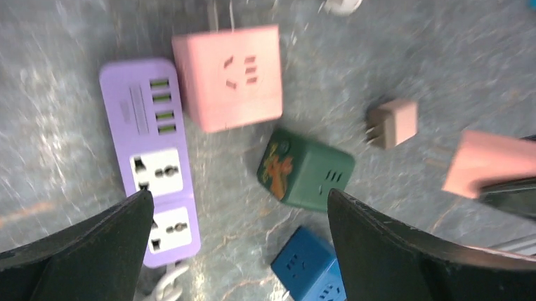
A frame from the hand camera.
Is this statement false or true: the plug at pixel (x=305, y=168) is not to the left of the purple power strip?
True
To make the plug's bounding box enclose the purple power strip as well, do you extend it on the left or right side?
Left
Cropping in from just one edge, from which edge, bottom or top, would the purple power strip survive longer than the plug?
Bottom
